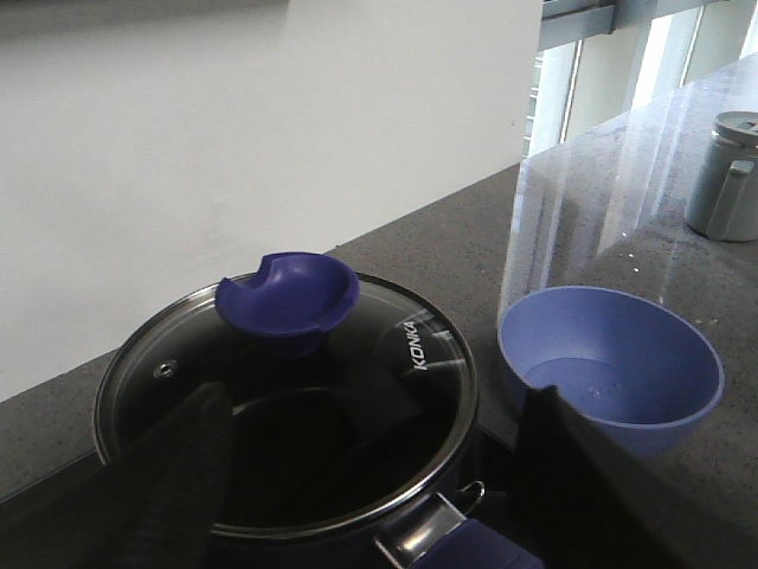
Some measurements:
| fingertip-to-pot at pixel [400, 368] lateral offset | Right by 0.5 inches |
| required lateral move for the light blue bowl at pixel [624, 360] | Right |
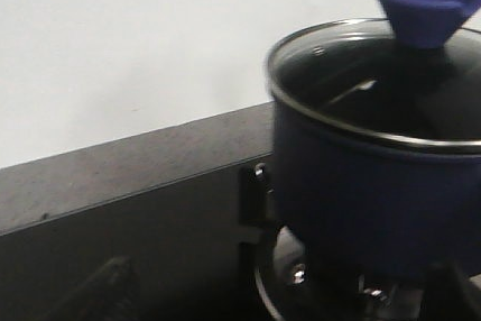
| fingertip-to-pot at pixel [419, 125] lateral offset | Right by 2.5 inches |
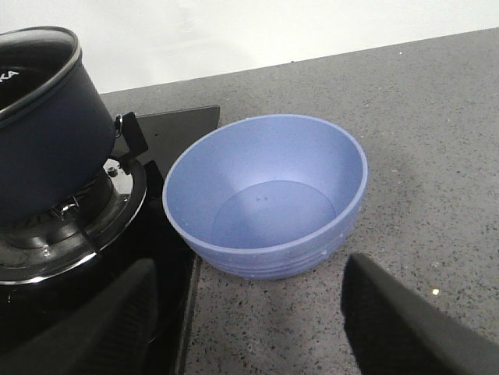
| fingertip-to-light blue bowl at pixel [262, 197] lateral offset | Right by 0.4 inches |
